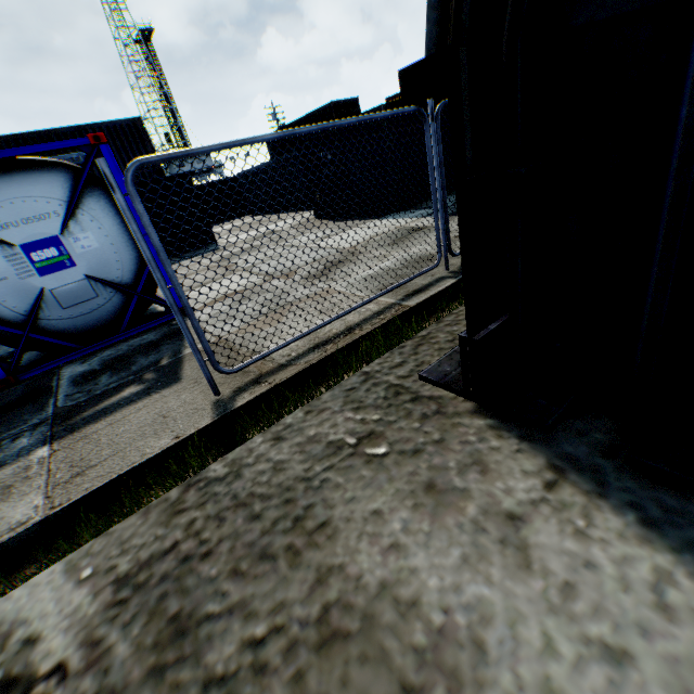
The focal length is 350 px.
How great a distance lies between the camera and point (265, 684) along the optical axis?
1025 mm

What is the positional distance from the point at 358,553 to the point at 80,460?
3.09 meters

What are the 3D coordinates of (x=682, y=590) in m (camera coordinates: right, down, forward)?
(0.96, 0.70, 0.99)

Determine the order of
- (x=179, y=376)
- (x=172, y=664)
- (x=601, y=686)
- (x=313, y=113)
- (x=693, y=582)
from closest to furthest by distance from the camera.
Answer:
(x=601, y=686), (x=693, y=582), (x=172, y=664), (x=179, y=376), (x=313, y=113)

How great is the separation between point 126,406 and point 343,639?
147 inches

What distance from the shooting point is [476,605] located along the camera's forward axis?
1.08m

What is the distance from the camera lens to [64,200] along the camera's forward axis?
533 cm

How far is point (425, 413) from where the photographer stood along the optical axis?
189 cm

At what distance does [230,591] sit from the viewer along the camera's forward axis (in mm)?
1290

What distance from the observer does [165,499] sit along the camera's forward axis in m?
1.78

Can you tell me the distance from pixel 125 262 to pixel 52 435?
134 inches

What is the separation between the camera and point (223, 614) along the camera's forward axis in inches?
48.3

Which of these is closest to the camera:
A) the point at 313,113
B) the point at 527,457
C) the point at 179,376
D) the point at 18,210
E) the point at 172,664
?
the point at 172,664

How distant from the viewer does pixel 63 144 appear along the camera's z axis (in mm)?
5105

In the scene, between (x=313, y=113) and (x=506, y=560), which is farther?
(x=313, y=113)

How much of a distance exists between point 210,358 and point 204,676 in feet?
8.86

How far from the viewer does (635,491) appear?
1267 mm

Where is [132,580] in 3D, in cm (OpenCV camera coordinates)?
(-88, 96, 142)

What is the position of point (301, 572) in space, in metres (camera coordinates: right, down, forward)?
(-0.17, 0.84, 1.29)

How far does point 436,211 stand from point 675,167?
13.2ft

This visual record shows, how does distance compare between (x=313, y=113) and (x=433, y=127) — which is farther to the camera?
(x=313, y=113)

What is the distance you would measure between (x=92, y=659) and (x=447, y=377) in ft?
6.30
